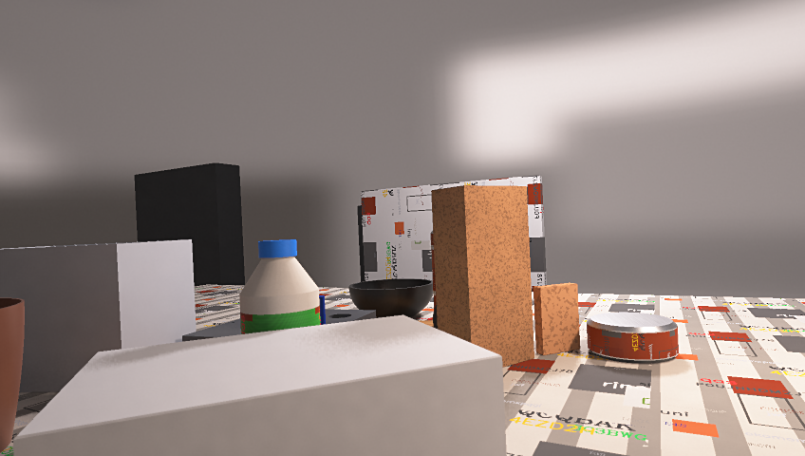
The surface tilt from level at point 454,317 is 90°.
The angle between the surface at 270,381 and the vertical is 90°.
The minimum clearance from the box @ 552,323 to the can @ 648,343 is 0.8 cm.
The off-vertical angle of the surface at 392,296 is 9°.
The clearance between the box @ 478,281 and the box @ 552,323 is 1.5 cm.
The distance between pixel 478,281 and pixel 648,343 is 17.2 cm.
